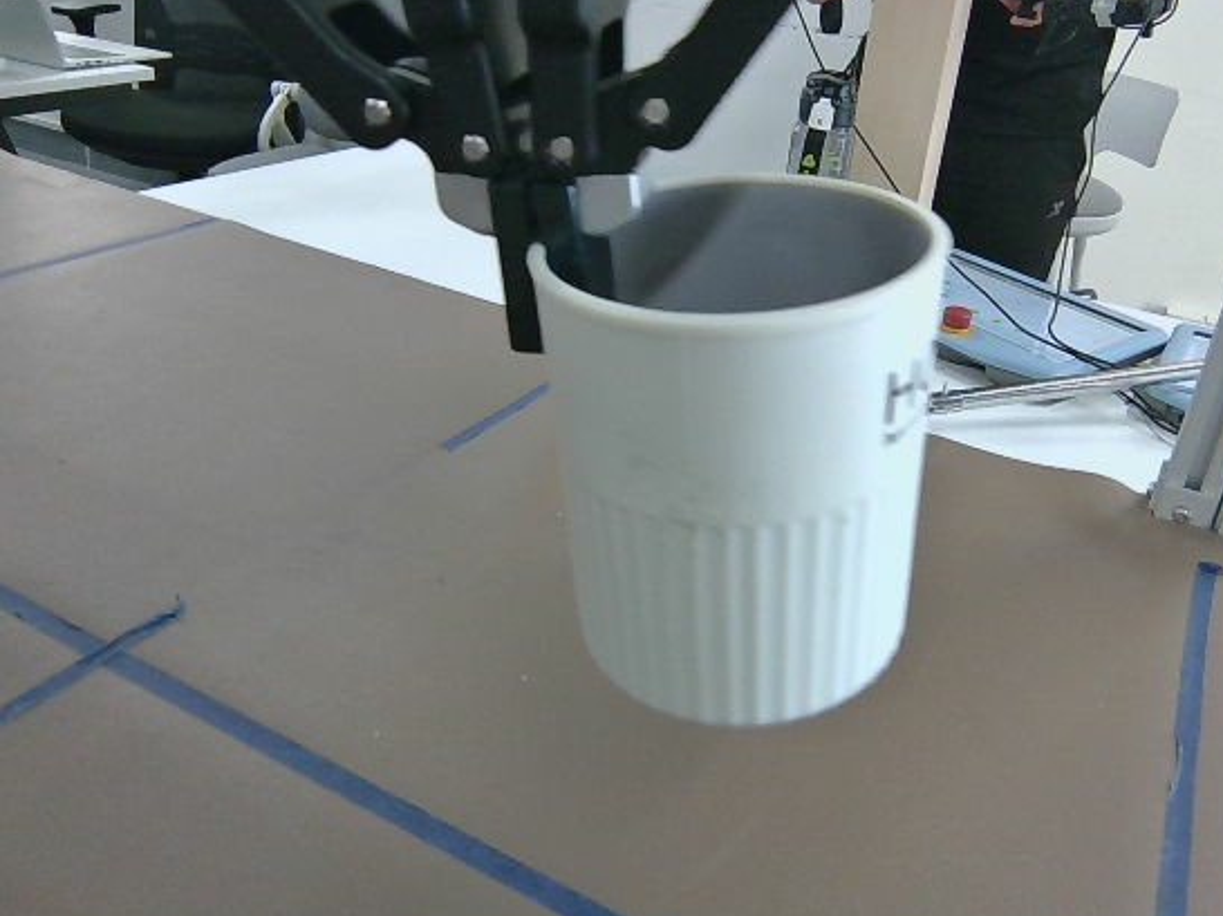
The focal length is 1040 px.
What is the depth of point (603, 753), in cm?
39.5
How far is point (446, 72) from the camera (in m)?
0.186
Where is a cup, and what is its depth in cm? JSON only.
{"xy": [740, 397], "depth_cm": 16.9}
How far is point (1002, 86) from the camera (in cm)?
150.6
